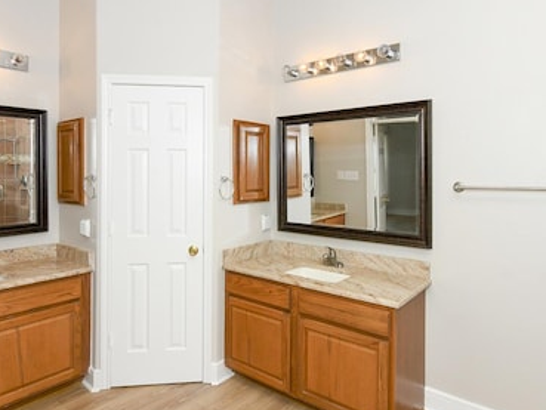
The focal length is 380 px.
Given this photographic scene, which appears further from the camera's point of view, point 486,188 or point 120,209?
point 120,209

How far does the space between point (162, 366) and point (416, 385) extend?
5.43 ft

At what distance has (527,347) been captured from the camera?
212cm

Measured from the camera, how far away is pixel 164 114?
2598mm

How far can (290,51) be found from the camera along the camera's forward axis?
9.69ft

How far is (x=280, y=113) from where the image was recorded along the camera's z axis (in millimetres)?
3051

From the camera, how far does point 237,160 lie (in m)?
2.79

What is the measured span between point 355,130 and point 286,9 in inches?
47.0

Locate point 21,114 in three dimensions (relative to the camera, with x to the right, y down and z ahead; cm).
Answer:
(-180, -66, 267)

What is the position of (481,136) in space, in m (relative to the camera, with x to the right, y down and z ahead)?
(1.18, -0.40, 2.16)

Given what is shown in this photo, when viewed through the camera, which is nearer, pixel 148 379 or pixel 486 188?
pixel 486 188

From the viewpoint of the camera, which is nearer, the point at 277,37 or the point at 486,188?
the point at 486,188

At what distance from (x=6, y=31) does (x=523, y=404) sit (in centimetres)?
400

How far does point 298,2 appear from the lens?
288 centimetres

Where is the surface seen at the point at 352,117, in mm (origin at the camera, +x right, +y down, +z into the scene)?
(554, -619, 2627)

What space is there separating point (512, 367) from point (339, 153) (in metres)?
1.61

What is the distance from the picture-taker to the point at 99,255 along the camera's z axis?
261 centimetres

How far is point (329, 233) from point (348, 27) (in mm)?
1477

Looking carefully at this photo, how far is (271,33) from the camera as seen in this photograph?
3.04 m

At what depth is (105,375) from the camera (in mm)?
2679

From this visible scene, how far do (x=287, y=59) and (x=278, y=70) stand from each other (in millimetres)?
115
